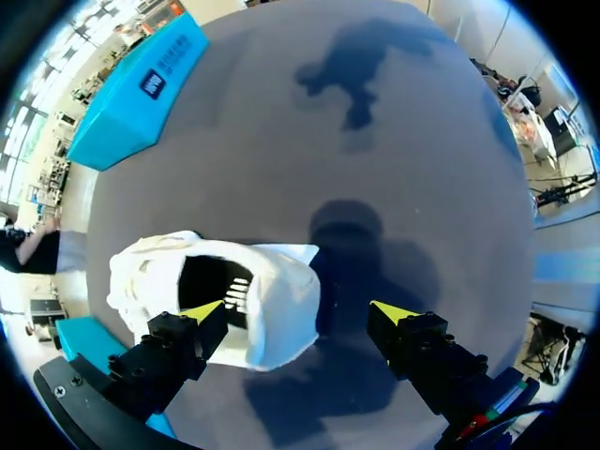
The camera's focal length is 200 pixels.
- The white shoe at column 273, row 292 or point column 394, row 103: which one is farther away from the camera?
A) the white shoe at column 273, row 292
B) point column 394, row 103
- B
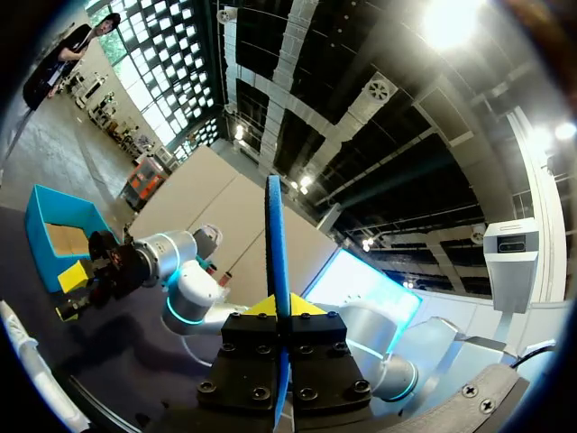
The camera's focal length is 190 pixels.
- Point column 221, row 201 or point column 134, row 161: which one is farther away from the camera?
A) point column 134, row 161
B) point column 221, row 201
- A
